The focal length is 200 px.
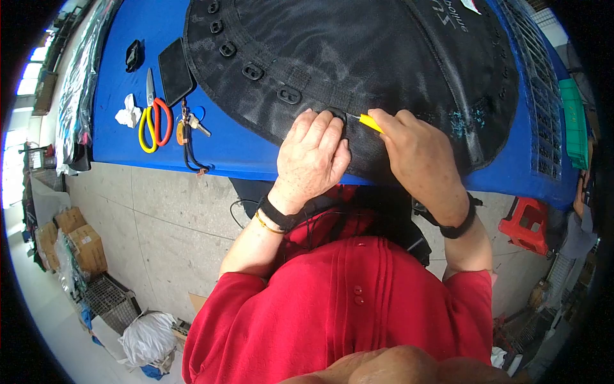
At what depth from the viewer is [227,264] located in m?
0.335

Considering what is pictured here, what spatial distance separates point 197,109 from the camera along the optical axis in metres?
0.310

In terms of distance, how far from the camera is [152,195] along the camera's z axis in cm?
116.0

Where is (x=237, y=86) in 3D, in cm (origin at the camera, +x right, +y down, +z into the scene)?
(-11.4, -17.1, 28.9)

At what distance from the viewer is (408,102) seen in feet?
0.910

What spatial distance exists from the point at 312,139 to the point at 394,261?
0.646 ft

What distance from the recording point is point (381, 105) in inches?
11.22

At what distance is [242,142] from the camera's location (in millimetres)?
319

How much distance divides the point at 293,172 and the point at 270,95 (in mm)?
134

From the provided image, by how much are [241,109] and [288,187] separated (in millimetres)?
150

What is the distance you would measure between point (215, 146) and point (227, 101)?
83 mm

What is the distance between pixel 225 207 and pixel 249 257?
2.900ft

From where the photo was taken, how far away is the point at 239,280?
0.988 ft

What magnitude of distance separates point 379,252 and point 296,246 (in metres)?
0.201

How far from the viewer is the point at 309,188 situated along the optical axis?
293 mm

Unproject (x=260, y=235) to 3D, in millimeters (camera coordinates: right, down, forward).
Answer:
(-76, 81, 321)

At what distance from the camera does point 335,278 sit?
208 millimetres

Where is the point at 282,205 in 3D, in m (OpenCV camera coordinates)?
(-0.035, 0.028, 0.309)
